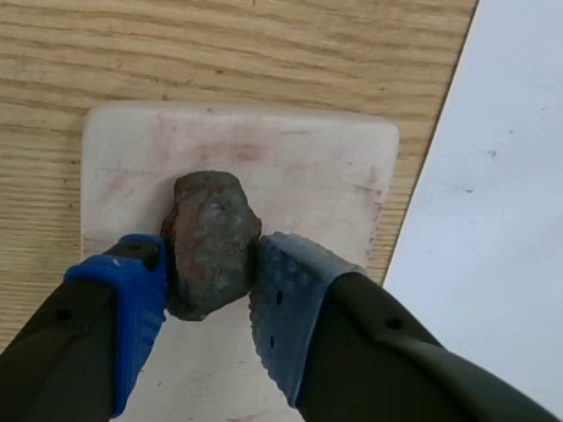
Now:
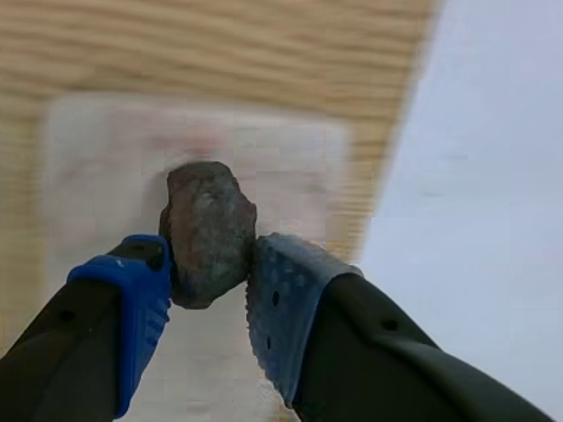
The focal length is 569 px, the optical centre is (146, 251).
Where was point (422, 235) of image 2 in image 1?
[458, 230]
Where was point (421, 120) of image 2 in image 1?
[459, 115]
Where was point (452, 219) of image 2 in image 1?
[487, 212]
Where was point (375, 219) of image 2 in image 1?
[412, 217]
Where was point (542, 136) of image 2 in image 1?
out of view
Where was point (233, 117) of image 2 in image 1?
[280, 121]
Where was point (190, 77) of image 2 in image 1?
[229, 81]
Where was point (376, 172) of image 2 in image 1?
[414, 169]
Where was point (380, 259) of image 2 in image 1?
[417, 257]
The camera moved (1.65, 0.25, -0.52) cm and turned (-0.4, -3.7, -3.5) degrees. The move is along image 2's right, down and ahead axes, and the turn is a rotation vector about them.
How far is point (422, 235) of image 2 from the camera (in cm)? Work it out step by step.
In image 1: (458, 230)
Lens distortion: small
With the camera's turn undone = (458, 230) rotated by (0.4, 3.7, 3.5) degrees = (509, 246)
Shift in x = 509 − 422 = 87 px
Pixels from centre = 509 − 146 = 363 px
Depth = (focal length × move right − pixels from centre × move ahead) / shift = (569 × 1.65 − 363 × (-0.52)) / 87 = (938.85 − (-188.76)) / 87 = 1127.61 / 87 = 13.0 cm
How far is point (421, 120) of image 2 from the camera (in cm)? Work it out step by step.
In image 1: (459, 115)
Lens distortion: small
With the camera's turn undone = (459, 115) rotated by (0.4, 3.7, 3.5) degrees = (518, 127)
Shift in x = 518 − 421 = 97 px
Pixels from centre = 518 − 146 = 372 px
Depth = (focal length × move right − pixels from centre × move ahead) / shift = (569 × 1.65 − 372 × (-0.52)) / 97 = (938.85 − (-193.44)) / 97 = 1132.29 / 97 = 11.7 cm
